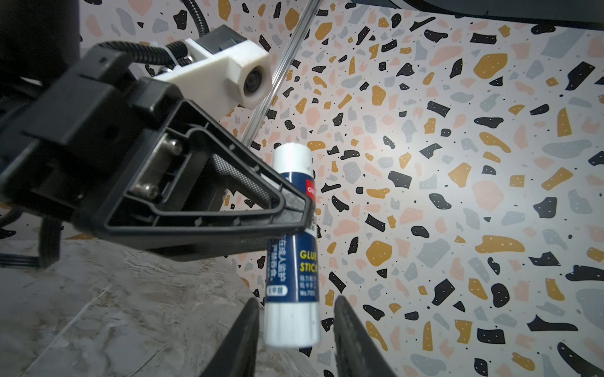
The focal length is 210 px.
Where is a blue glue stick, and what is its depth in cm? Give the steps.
Location: (295, 248)
Edges: (270, 245), (316, 245)
Span in pixels = 316 - 270 = 46 px
Real span ≈ 2.2 cm
Distance from the camera = focal length · real span / span in pixels = 210 · 2.2 / 46 = 10.0 cm
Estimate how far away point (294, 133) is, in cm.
74.3
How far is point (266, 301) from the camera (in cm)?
9.3
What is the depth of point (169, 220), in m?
0.086
